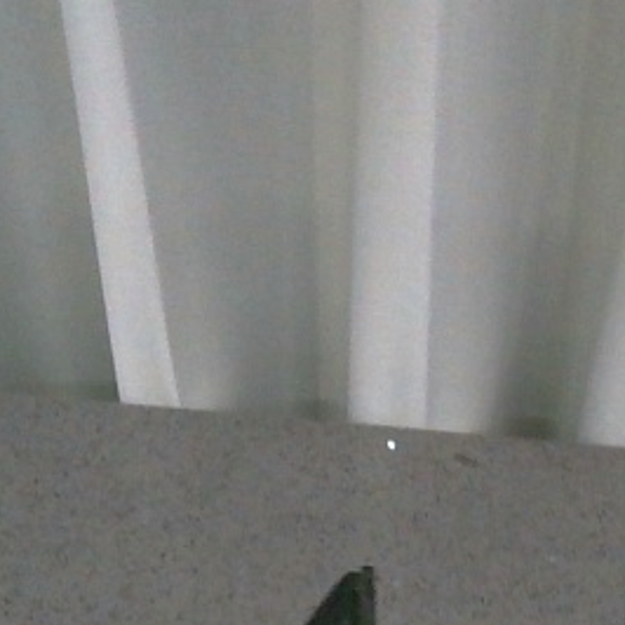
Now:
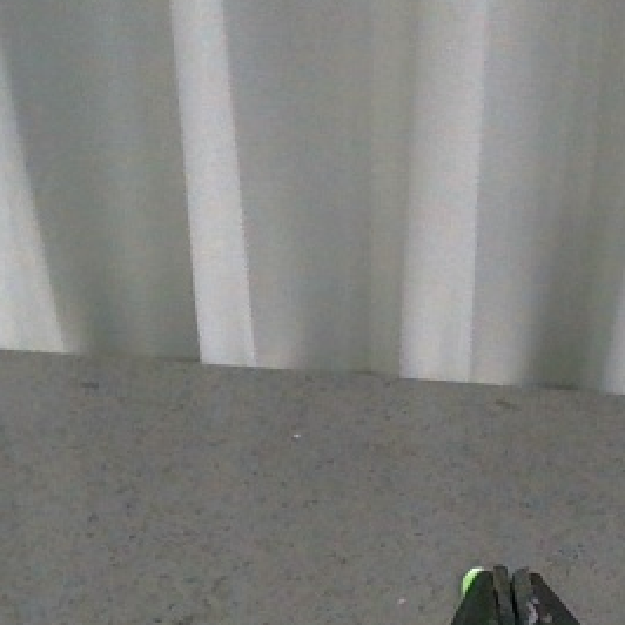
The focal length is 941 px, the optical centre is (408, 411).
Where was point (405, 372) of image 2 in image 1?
[351, 417]
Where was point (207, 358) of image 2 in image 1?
[126, 397]
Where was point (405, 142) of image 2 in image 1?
[348, 156]
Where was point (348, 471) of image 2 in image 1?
[274, 552]
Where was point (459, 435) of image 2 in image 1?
[408, 503]
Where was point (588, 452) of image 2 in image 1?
[558, 526]
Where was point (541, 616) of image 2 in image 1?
on the gripper
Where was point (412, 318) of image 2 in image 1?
[359, 358]
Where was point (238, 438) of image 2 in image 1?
[149, 505]
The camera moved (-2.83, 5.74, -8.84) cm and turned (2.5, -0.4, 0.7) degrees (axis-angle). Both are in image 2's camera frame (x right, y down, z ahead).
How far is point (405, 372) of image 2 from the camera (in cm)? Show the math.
Match in image 1: (351, 417)
Lens distortion: small
Corrected for the turn = (351, 417) rotated by (-2.5, 0.4, -0.7) degrees = (358, 459)
Shift in y = 459 − 372 = 87 px
Pixels from centre = 459 − 411 = 48 px
Depth = (focal length × move down − pixels from centre × move ahead) / shift = (941 × 5.74 − 48 × (-8.84)) / 87 = (5401.34 − (-424.32)) / 87 = 5825.66 / 87 = 67.0 cm
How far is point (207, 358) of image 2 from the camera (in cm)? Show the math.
Match in image 1: (126, 397)
Lens distortion: small
Corrected for the turn = (126, 397) rotated by (-2.5, 0.4, -0.7) degrees = (133, 441)
Shift in y = 441 − 358 = 83 px
Pixels from centre = 441 − 411 = 30 px
Depth = (focal length × move down − pixels from centre × move ahead) / shift = (941 × 5.74 − 30 × (-8.84)) / 83 = (5401.34 − (-265.2)) / 83 = 5666.54 / 83 = 68.3 cm
